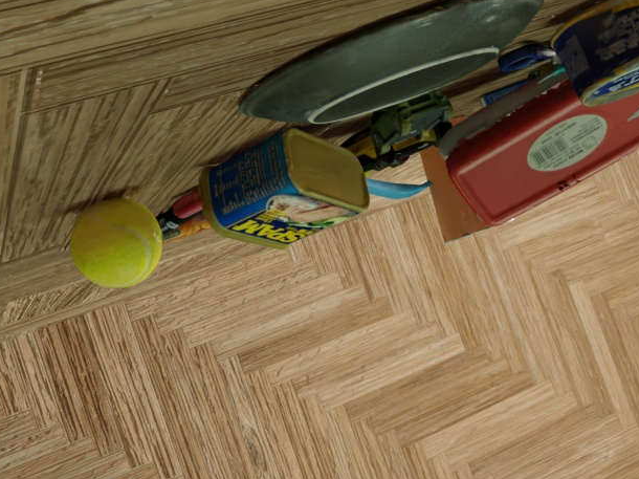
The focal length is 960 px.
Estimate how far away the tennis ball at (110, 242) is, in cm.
69.7
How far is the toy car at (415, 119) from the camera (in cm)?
70.3
